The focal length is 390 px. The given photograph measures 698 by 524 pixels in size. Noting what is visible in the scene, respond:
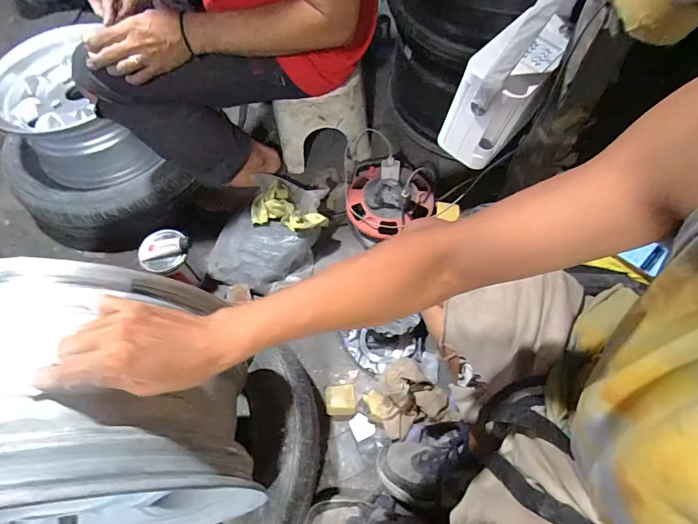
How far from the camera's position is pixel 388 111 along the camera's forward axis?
3.701 ft

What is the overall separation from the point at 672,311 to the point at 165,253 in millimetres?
804

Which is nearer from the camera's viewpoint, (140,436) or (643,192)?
(643,192)

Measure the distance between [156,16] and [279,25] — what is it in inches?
7.48

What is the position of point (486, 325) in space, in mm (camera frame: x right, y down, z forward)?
(202, 94, 574)

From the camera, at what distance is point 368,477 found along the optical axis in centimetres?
71.6

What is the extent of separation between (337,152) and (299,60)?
311mm

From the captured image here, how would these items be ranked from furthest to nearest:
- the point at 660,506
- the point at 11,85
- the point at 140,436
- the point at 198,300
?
1. the point at 11,85
2. the point at 198,300
3. the point at 140,436
4. the point at 660,506

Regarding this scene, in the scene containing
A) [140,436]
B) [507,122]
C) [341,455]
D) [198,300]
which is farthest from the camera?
[341,455]

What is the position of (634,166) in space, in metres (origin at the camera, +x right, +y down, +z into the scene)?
(0.178, -0.059, 0.244)

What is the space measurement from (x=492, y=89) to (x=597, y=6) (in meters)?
0.136

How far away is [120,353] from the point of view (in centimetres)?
32.1

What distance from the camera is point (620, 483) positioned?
0.275 metres

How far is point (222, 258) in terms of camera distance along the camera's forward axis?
90.1cm

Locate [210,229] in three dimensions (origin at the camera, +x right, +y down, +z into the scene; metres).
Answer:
(-0.358, -0.085, 1.011)

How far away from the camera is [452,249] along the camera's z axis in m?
0.352

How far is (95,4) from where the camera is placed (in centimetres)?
65.1

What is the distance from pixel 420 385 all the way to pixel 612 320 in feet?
1.198

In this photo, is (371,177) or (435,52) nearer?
(435,52)

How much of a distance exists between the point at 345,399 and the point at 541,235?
0.593m

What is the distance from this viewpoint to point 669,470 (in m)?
0.229

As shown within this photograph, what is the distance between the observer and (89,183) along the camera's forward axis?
2.913ft
